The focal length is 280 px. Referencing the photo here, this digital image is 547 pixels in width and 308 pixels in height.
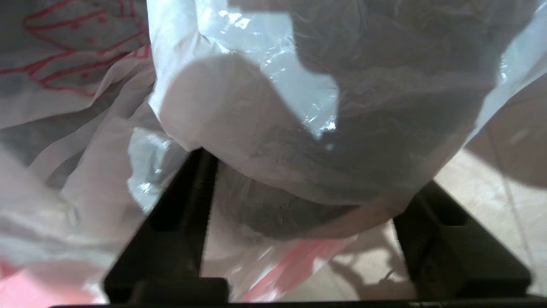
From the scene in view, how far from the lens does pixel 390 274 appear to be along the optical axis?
48.0 centimetres

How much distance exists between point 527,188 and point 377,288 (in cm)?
28.7

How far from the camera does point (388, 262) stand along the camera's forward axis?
0.47m

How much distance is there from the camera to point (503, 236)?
385 mm

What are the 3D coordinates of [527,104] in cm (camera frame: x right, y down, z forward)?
(28.9, -5.7, 31.0)

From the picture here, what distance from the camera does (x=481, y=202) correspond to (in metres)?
0.37

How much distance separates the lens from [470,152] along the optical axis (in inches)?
13.89

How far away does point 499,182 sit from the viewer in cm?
35.5

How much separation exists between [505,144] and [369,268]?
0.945 feet

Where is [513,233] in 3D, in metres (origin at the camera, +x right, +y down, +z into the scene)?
(0.334, 0.110, 0.378)

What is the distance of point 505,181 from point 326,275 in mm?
324

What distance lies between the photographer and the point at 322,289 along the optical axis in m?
0.53

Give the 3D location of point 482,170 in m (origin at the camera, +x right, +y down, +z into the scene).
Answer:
(0.273, 0.021, 0.356)

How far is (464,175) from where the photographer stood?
1.202ft

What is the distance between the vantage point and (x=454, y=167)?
0.37 m
